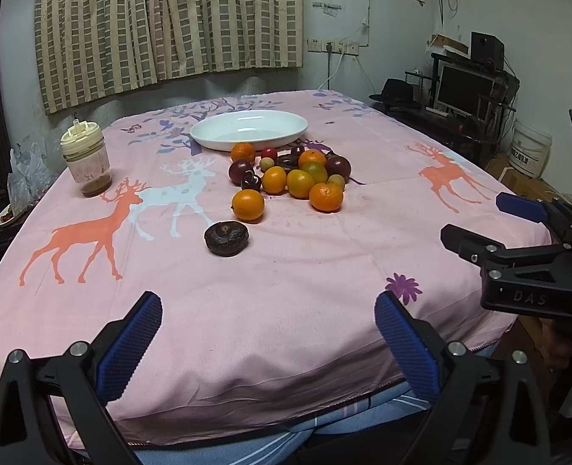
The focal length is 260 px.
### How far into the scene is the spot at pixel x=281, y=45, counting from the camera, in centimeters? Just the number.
106.6

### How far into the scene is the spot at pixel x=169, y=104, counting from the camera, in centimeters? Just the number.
116.7

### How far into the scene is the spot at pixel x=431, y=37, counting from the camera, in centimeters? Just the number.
112.1

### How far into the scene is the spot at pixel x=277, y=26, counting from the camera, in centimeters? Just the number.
100.0

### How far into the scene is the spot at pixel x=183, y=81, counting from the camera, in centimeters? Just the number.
111.6

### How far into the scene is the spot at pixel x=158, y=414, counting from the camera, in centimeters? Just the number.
14.4

